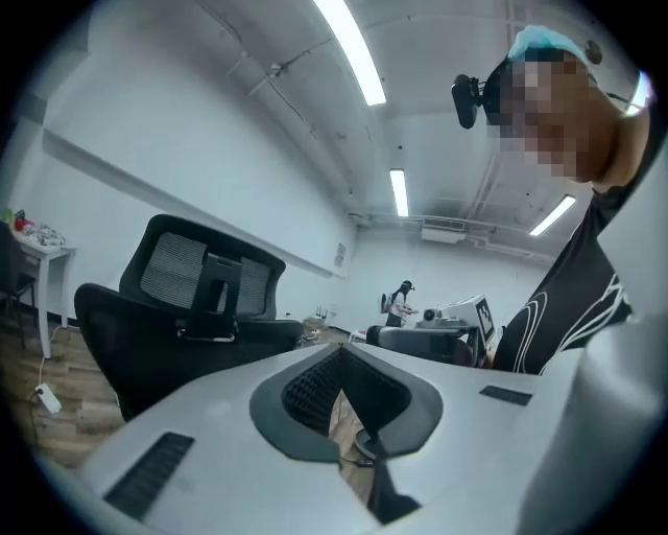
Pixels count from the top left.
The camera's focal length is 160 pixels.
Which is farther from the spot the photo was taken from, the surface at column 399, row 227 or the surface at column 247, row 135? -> The surface at column 399, row 227
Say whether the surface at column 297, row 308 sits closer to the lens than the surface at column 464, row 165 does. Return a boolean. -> False
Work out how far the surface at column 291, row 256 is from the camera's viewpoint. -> ~2.59 metres
